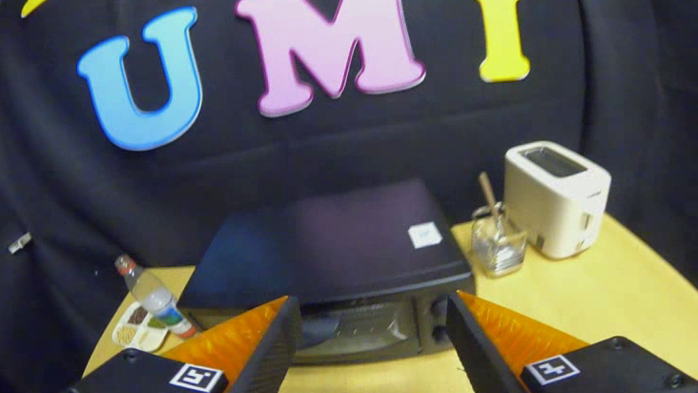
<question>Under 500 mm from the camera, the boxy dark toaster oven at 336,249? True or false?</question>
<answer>true</answer>
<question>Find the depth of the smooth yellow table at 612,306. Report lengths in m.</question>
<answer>Roughly 0.310 m.</answer>
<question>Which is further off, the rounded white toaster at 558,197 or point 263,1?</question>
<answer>The more distant is point 263,1.</answer>
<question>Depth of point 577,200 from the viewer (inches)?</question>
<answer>Somewhere near 14.2 in.</answer>
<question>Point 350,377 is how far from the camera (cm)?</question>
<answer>That's 34.0 cm.</answer>
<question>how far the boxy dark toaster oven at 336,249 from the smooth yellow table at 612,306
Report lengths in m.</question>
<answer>It's about 0.420 m.</answer>
